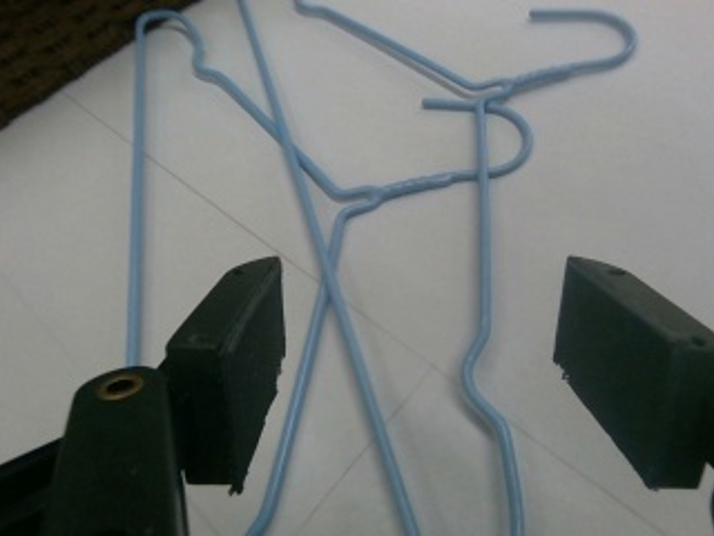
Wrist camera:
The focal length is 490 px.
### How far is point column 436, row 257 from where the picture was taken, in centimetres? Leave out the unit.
20.7

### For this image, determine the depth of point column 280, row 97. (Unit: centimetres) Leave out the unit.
27.8

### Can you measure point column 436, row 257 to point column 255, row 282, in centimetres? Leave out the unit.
12.8

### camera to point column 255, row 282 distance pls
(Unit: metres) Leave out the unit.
0.091

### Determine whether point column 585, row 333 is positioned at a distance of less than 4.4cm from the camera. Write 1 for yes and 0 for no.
0

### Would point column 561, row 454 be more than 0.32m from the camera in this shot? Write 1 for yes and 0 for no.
0

